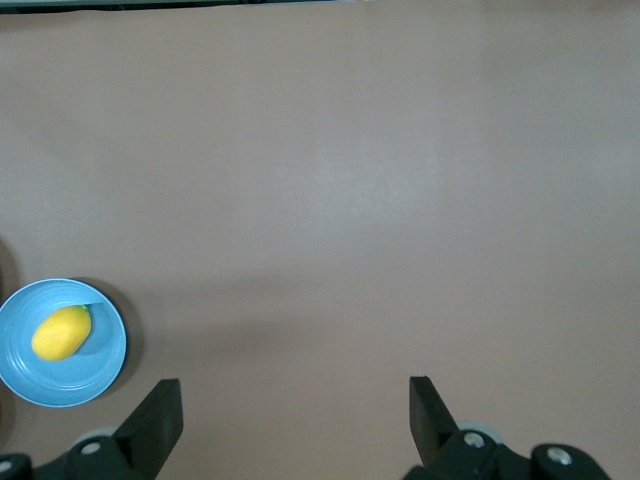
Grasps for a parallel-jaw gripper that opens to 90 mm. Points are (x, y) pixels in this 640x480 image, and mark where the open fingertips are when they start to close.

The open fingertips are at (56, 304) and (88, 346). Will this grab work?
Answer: Yes

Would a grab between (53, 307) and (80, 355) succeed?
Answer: Yes

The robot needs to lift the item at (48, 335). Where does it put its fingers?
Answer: [[40, 316], [93, 346]]

